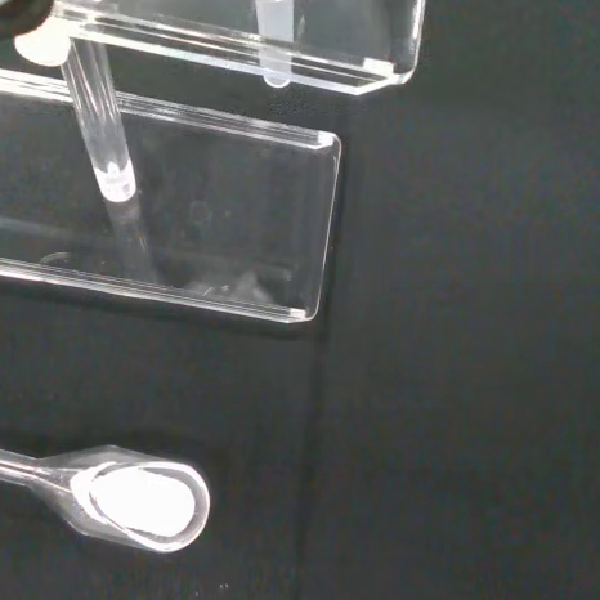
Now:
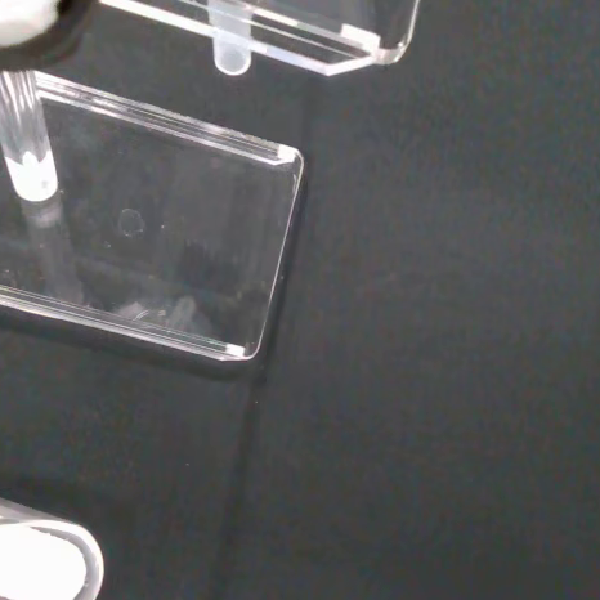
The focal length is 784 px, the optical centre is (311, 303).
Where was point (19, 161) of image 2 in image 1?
[105, 170]
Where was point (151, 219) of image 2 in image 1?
[215, 207]
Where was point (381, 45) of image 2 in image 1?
[395, 71]
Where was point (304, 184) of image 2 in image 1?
[344, 164]
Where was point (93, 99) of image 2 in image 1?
[154, 108]
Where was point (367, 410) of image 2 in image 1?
[415, 355]
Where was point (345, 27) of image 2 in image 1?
[366, 60]
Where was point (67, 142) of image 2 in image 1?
[138, 148]
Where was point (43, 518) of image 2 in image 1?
[157, 460]
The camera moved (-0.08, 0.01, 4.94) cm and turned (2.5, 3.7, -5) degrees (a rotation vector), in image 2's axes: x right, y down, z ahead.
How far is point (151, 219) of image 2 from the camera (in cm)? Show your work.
Match in image 1: (215, 207)
Lens distortion: small
Without the rotation = (215, 207) rotated by (-2.5, -3.7, 5) degrees = (171, 231)
Parallax in x = 171 − 151 = 20 px
Pixels from centre = 171 − 311 = -140 px
Depth = (focal length × move right − pixels from centre × move ahead) / parallax = (784 × (-0.08) − (-140) × 4.94) / 20 = (-62.72 − (-691.6)) / 20 = 628.88 / 20 = 31.4 cm
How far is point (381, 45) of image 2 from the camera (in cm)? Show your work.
Match in image 1: (395, 71)
Lens distortion: small
Without the rotation = (395, 71) rotated by (-2.5, -3.7, 5) degrees = (361, 115)
Parallax in y = 115 − 45 = 70 px
Pixels from centre = 115 − 303 = -188 px
Depth = (focal length × move down − pixels from centre × move ahead) / parallax = (784 × 0.01 − (-188) × 4.94) / 70 = (7.84 − (-928.72)) / 70 = 936.56 / 70 = 13.4 cm
